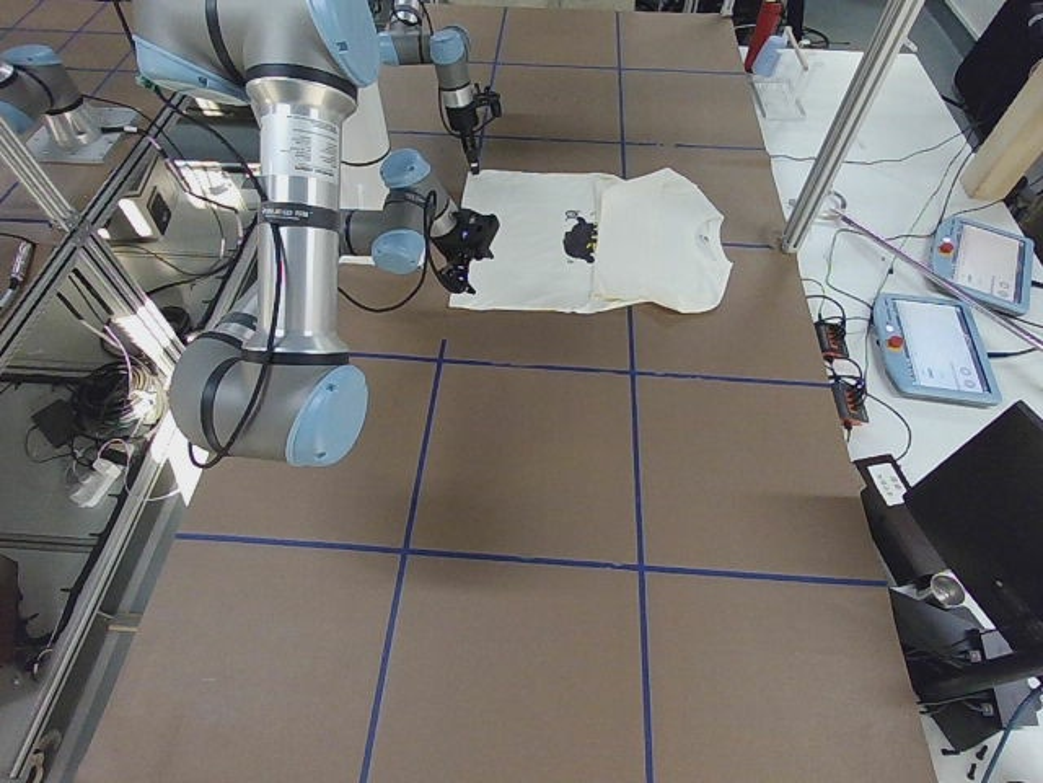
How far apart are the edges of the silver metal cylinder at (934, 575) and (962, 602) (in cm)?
6.4
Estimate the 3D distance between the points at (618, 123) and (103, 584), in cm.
199.1
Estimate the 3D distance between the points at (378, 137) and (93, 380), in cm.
149.4
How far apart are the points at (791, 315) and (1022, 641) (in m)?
0.70
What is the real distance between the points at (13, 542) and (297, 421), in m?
1.76
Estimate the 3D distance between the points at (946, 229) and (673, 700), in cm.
146.0
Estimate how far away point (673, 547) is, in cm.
102.7
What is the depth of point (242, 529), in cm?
104.2
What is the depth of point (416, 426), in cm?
116.3
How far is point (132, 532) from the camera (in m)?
1.82
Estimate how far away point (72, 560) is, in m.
1.74
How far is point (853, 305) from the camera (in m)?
1.49
